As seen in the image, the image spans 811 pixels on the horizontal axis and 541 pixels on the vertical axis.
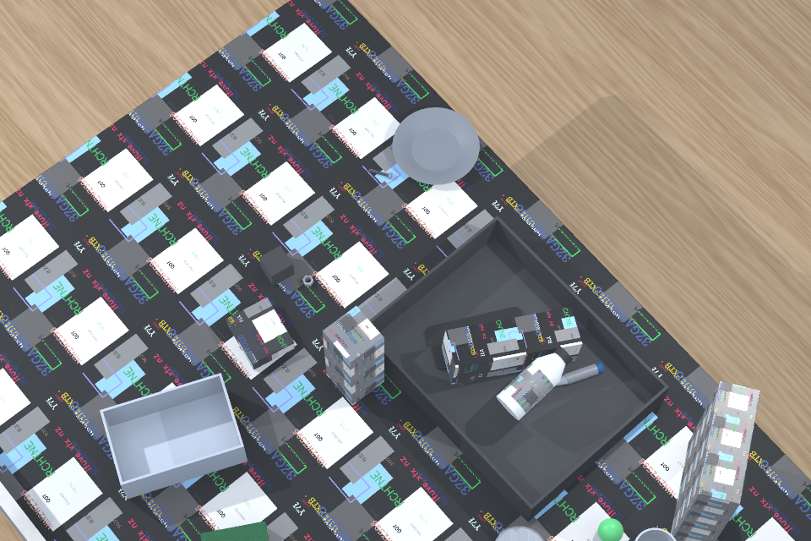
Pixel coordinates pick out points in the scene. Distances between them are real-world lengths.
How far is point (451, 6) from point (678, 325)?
34.89 inches

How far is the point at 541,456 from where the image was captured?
2.774m

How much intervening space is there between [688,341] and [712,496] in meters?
1.108

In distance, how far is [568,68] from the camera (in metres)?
3.790

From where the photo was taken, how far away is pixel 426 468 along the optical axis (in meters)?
2.767

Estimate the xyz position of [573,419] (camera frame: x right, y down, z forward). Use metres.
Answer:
(0.270, 0.240, 2.799)

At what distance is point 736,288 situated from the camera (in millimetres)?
3584

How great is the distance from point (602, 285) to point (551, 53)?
1.036 meters

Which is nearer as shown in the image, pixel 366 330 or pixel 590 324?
pixel 366 330

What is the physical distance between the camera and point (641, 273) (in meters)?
3.596

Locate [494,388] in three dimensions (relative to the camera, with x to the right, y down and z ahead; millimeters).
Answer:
(145, 191, 2819)

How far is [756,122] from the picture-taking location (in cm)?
374.0

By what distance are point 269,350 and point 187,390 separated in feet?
0.492

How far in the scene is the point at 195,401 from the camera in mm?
2806

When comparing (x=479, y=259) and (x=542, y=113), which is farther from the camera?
(x=542, y=113)

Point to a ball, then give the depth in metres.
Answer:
[610, 530], 2.689 metres

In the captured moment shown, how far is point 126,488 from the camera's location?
8.840ft

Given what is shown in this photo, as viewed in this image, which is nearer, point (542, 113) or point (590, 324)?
point (590, 324)

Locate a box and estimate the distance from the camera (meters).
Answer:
[715,464], 2.470 meters
